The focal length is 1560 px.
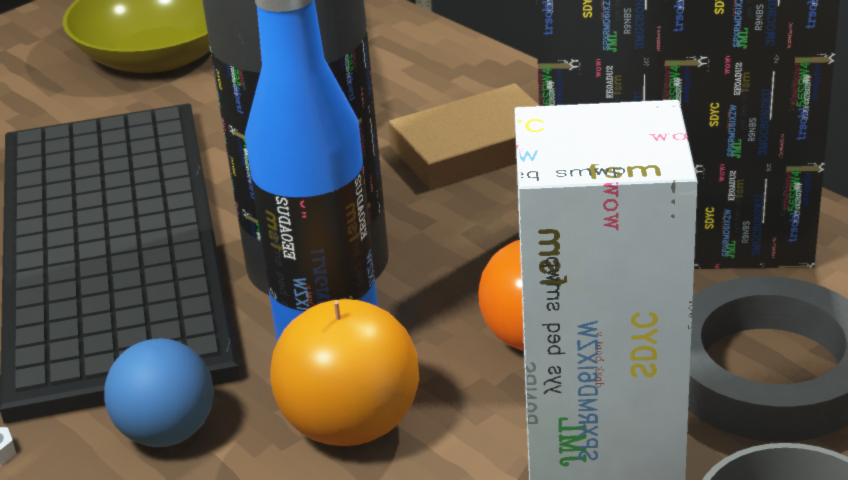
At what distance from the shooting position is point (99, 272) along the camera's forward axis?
0.937m

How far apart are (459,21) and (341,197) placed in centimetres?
81.0

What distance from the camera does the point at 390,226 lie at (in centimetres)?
98.6

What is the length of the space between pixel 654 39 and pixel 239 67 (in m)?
0.224

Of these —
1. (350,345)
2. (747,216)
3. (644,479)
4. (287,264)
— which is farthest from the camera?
(747,216)

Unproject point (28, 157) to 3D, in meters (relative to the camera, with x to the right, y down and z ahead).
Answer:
(-0.266, -0.056, 1.054)

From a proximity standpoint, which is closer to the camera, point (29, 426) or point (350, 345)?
point (350, 345)

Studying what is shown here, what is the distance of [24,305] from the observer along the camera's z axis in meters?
0.915

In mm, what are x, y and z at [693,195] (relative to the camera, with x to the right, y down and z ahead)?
(108, -18, 630)

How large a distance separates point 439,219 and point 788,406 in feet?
0.927

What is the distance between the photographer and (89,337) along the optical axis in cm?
88.5

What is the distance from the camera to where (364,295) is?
0.863 meters

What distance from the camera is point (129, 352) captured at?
0.812 metres

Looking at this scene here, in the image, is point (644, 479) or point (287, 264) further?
point (287, 264)

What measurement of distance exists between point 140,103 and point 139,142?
8.7 cm

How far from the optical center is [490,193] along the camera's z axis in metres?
1.010

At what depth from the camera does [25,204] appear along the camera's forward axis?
1004 mm

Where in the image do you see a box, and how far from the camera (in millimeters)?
(606, 288), 658 millimeters
